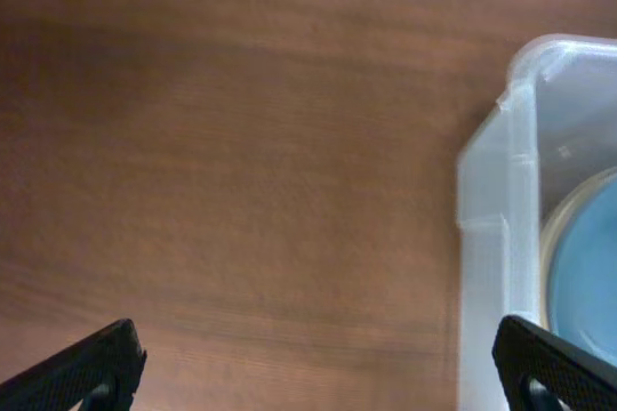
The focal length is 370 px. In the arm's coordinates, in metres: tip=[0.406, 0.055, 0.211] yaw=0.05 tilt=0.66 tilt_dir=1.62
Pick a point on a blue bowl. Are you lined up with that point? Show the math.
Blue bowl: at (616, 285)
Going straight down, the gripper lands at: (321, 301)
Offset right in the picture ≈ 0.233 m
Offset up in the picture ≈ 0.013 m
Picture right, in the arm's axes = (cos(yaw), sin(yaw)) = (cos(0.05), sin(0.05)) = (0.999, 0.050)
Picture up, in the arm's axes = (-sin(yaw), cos(yaw)) = (-0.050, 0.999)
Move = offset right × picture right + offset up × picture up = 0.233 × (0.999, 0.050) + 0.013 × (-0.050, 0.999) = (0.232, 0.025) m
Goal = tip + move = (0.406, 0.055) + (0.232, 0.025) = (0.638, 0.080) m
Length of the move = √(0.232² + 0.025²) = 0.233 m
Lined up (within 0.02 m)? 0.233 ≥ 0.02, so no
